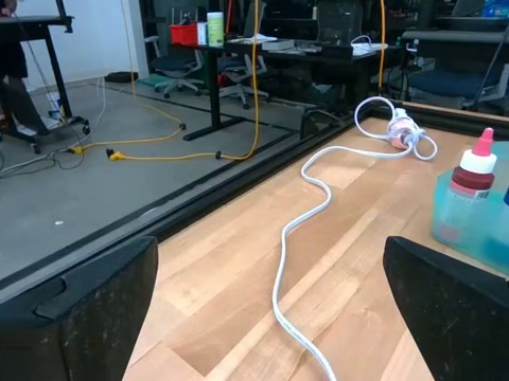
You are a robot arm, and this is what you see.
Measured against the claw, the white cap near x=478, y=164 lies right.
In the pointing direction, the distance still to close between the jaws and the white cap near x=478, y=164 is twenty-one centimetres.
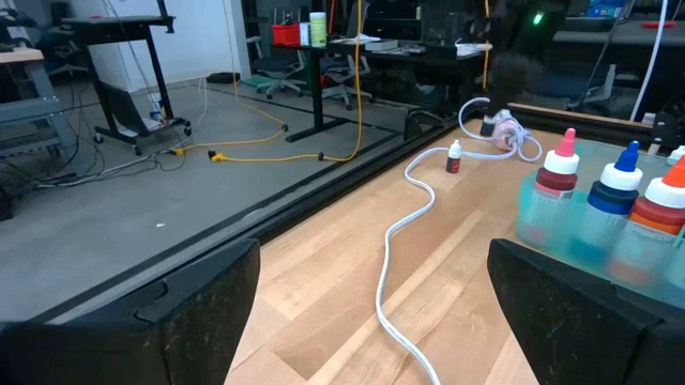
Measured against the claw, the white cap near x=619, y=180 lies right.
In the pointing direction, the distance still to close between the jaws and the white cap near x=619, y=180 is nineteen centimetres.
